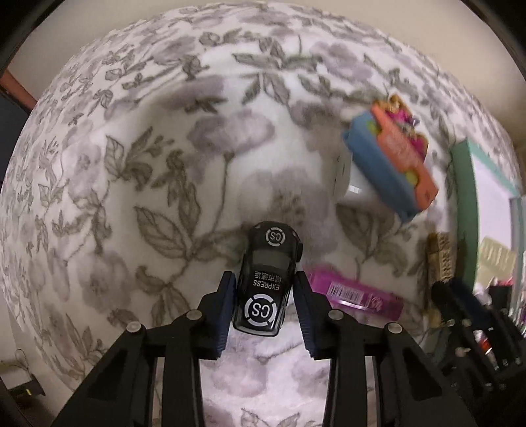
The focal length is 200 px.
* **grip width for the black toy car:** 30 millimeters
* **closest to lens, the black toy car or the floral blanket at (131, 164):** the black toy car
